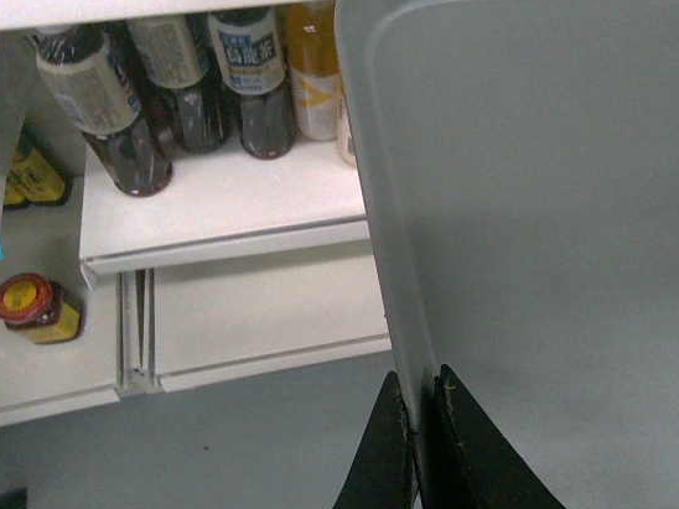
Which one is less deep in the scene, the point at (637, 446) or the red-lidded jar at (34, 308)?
The point at (637, 446) is in front.
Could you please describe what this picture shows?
A dark two-fingered gripper is at the edge of a large, plain grey panel, beside pale shelves holding several bottles and a jar.
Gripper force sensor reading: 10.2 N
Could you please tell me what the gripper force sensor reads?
The gripper force sensor reads 10.2 N.
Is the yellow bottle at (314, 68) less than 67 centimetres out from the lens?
Yes.
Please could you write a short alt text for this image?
A robot gripper at the edge of a grey panel beside shelves of bottles and a jar.
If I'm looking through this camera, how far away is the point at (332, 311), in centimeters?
It's 79.5 centimetres away.
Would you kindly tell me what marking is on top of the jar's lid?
A yellow round patch
